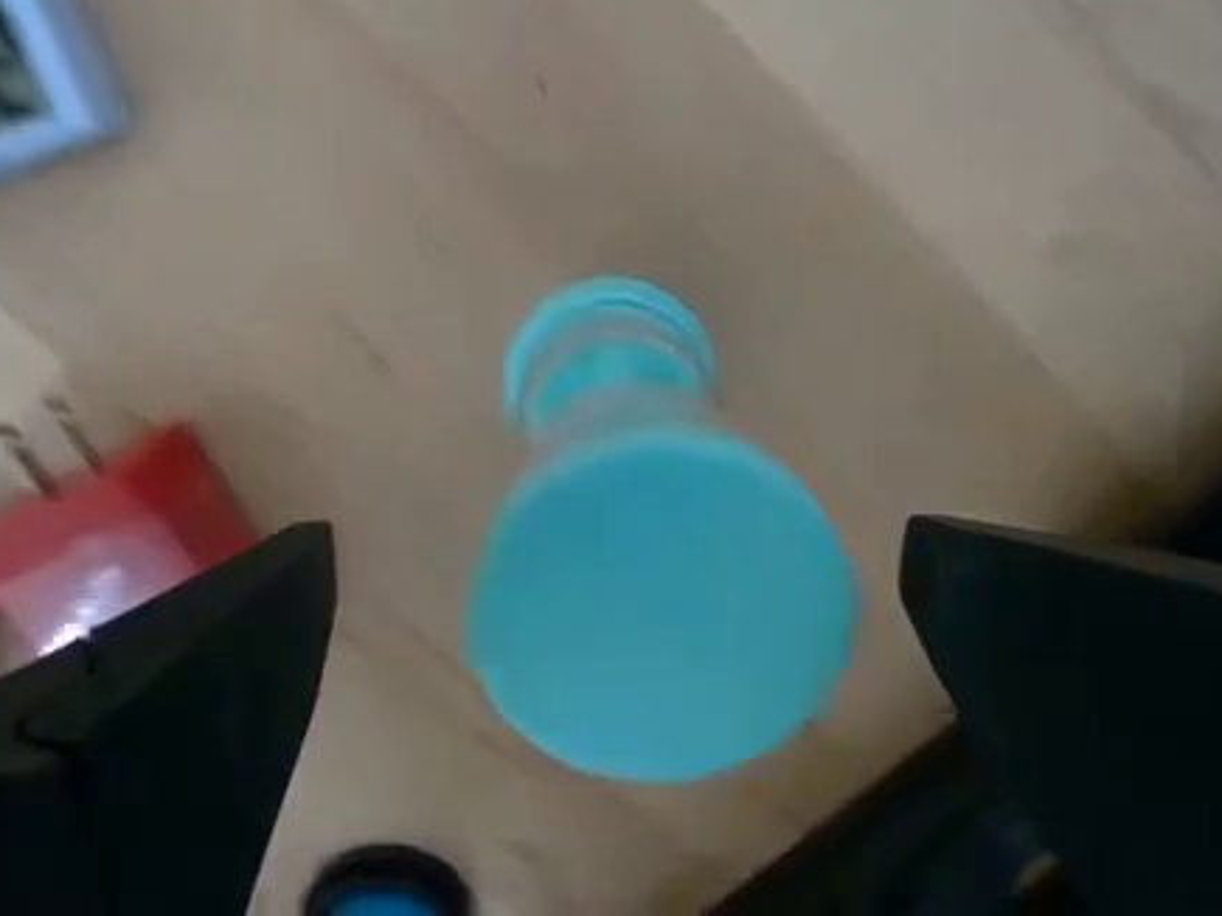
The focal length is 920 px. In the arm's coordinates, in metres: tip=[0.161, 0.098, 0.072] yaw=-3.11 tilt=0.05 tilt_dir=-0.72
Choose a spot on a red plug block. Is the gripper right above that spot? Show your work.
Red plug block: pixel (119, 532)
Where the gripper would land: (632, 563)
Gap right in the image: about -0.096 m
Gap up in the image: about -0.027 m, after correcting for the viewing angle (in raw pixels, the point is above the landing spot)
Image right, in the arm's axes = (cos(yaw), sin(yaw)) = (cos(-3.11), sin(-3.11)) = (-1.000, -0.032)
Image up, in the arm's axes = (-sin(yaw), cos(yaw)) = (0.032, -1.000)
Move = gap right * image right + gap up * image up = -0.096 * (-1.000, -0.032) + (-0.027) * (0.032, -1.000) = (0.095, 0.030) m
New position = tip + move = (0.161, 0.098) + (0.095, 0.030) = (0.256, 0.128) m
Distance to move = sqrt(0.095^2 + 0.030^2) = 0.100 m
Lined up (within 0.02 m)? 0.100 >= 0.02, so no
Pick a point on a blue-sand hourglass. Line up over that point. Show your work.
Blue-sand hourglass: pixel (664, 583)
Where the gripper would land: (632, 563)
Gap right in the image: about 0.001 m
Gap up in the image: about 0.008 m, after correcting for the viewing angle (in raw pixels, the point is below the landing spot)
Image right, in the arm's axes = (cos(yaw), sin(yaw)) = (cos(-3.11), sin(-3.11)) = (-1.000, -0.032)
Image up, in the arm's axes = (-sin(yaw), cos(yaw)) = (0.032, -1.000)
Move = gap right * image right + gap up * image up = 0.001 * (-1.000, -0.032) + 0.008 * (0.032, -1.000) = (-0.001, -0.008) m
New position = tip + move = (0.161, 0.098) + (-0.001, -0.008) = (0.160, 0.090) m
Distance to move = sqrt((-0.001)^2 + (-0.008)^2) = 0.008 m
Lined up to begin with (within 0.02 m)? 0.008 < 0.02, so yes
